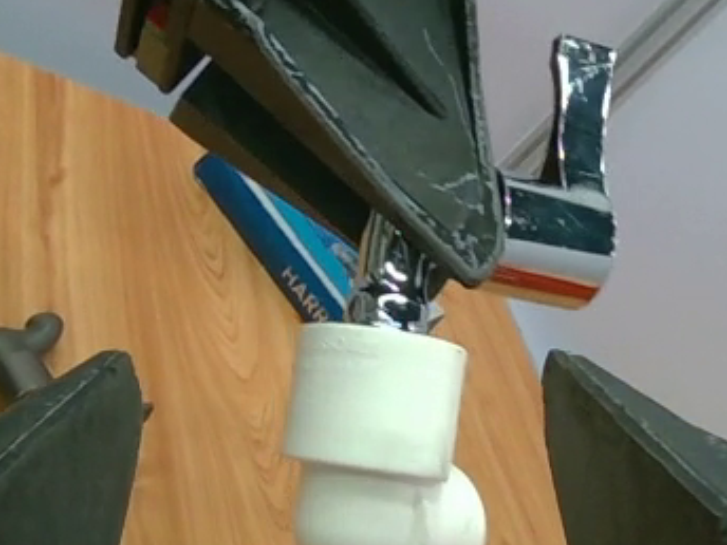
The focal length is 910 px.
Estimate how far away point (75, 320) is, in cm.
51.1
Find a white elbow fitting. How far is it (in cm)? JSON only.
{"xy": [387, 499], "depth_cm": 18.1}
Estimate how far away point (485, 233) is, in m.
0.195
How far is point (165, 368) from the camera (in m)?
0.530
